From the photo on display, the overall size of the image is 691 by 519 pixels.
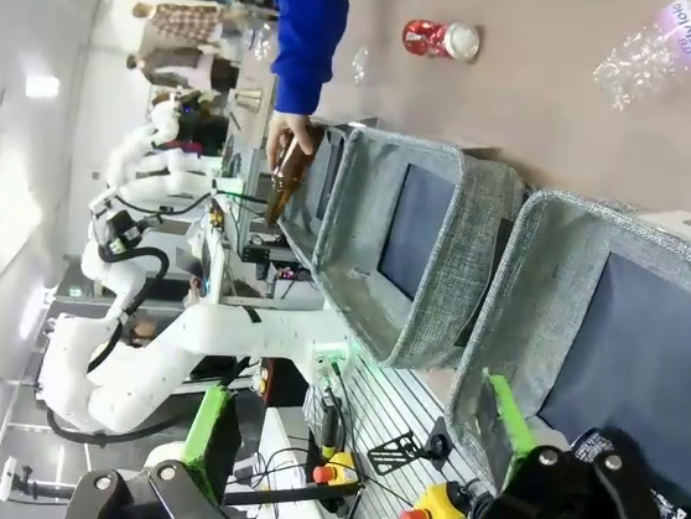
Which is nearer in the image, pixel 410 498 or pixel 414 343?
pixel 414 343

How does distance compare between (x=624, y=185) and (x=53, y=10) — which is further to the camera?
(x=53, y=10)

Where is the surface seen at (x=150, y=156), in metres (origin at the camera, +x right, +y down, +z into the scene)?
(-1.106, -0.590, 2.353)

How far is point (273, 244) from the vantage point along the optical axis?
2.485m

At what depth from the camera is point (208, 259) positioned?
102.63 inches

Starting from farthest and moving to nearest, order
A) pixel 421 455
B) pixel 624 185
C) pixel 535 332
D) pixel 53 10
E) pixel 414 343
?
pixel 53 10
pixel 421 455
pixel 414 343
pixel 535 332
pixel 624 185

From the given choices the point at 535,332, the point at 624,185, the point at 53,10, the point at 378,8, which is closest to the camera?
the point at 624,185

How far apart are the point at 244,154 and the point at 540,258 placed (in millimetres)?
2161

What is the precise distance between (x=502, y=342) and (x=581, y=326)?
0.070 meters

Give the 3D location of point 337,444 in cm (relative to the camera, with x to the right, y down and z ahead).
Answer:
(-2.0, 44.8, 103.1)

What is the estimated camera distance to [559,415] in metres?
0.346

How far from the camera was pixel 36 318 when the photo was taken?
3656 millimetres

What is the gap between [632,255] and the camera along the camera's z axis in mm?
291

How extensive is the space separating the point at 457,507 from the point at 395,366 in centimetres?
35.7

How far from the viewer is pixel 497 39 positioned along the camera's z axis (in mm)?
464

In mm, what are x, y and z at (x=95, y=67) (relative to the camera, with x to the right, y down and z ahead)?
(-2940, -2292, 4418)

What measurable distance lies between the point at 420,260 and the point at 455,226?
0.204m

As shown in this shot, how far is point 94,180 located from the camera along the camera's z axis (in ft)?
15.462

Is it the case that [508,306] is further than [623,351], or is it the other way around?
[508,306]

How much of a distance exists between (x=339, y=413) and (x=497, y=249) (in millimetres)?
742

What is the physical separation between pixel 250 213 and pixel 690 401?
2246 mm

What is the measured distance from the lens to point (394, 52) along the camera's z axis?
0.687 m

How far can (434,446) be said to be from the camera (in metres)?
0.710
